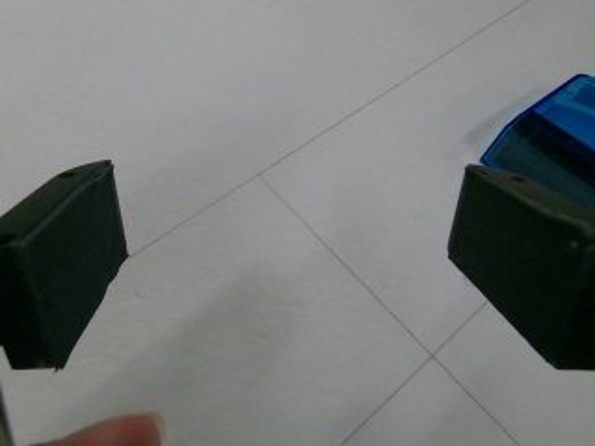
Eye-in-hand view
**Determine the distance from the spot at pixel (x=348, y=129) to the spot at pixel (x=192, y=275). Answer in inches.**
It's about 4 in.

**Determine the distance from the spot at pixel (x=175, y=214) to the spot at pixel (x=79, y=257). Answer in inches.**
It's about 3 in.

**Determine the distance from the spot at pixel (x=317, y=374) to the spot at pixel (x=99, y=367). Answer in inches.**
It's about 3 in.

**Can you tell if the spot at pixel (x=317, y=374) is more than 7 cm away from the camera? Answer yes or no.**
yes

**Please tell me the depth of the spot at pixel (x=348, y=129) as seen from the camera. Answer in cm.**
Somewhere near 18 cm.

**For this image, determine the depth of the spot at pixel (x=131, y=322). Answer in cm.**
Its depth is about 13 cm.

